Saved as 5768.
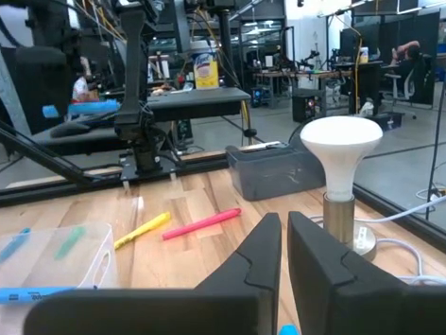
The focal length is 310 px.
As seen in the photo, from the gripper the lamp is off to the right.
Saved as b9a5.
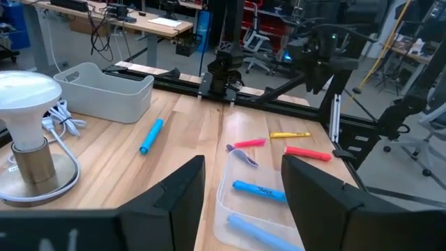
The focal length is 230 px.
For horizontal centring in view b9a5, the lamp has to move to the right.
